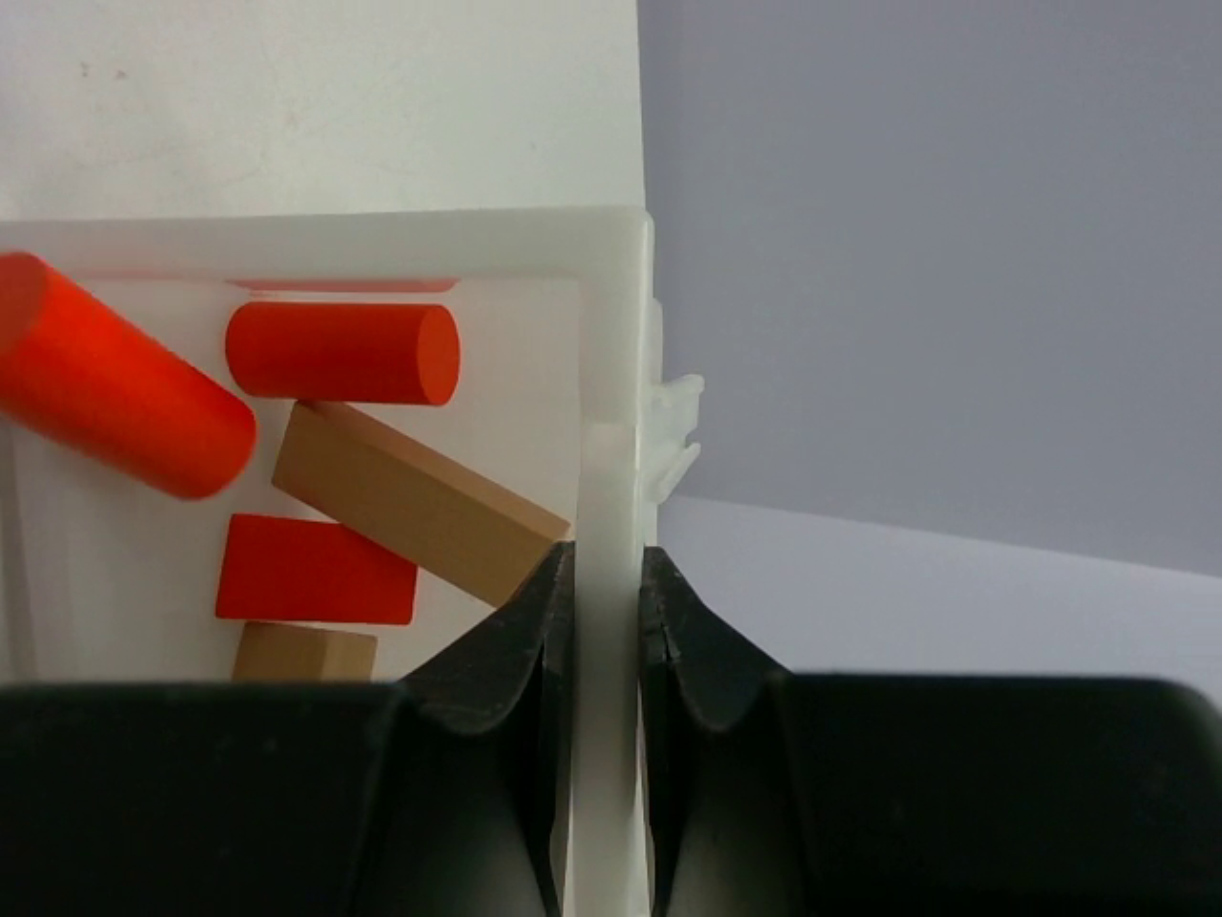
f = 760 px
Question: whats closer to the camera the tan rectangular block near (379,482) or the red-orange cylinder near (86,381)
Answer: The red-orange cylinder

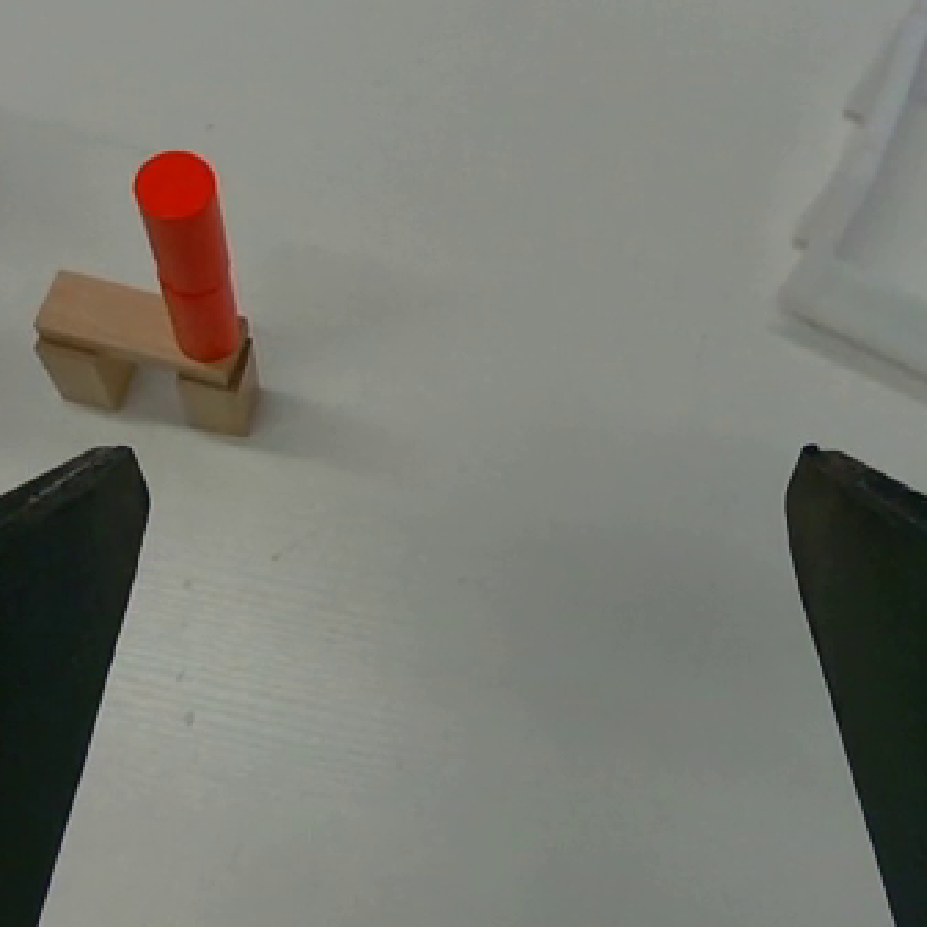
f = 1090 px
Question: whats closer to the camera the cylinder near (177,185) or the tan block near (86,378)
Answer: The cylinder

